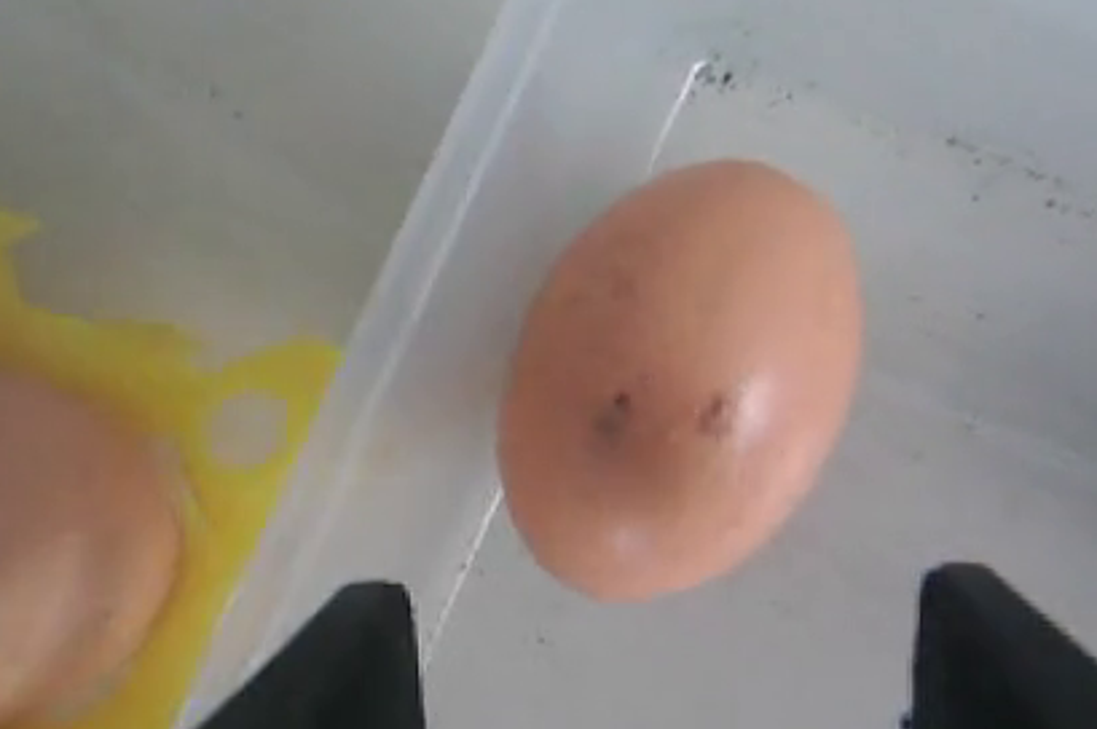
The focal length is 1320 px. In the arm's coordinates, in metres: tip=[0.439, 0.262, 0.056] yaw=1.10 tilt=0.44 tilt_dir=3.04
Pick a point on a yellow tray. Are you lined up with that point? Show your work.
Yellow tray: pixel (92, 352)
Where the gripper would land: (703, 608)
Gap right in the image ≈ -0.084 m
Gap up in the image ≈ 0.029 m
Image right, in the arm's axes = (cos(yaw), sin(yaw)) = (cos(1.10), sin(1.10)) = (0.454, 0.891)
Image up, in the arm's axes = (-sin(yaw), cos(yaw)) = (-0.891, 0.454)
Move = gap right × image right + gap up × image up = -0.084 × (0.454, 0.891) + 0.029 × (-0.891, 0.454) = (-0.064, -0.062) m
Target = tip + move = (0.439, 0.262) + (-0.064, -0.062) = (0.375, 0.200) m
Distance to move = √((-0.064)² + (-0.062)²) = 0.089 m
Lined up (within 0.02 m)? 0.089 ≥ 0.02, so no
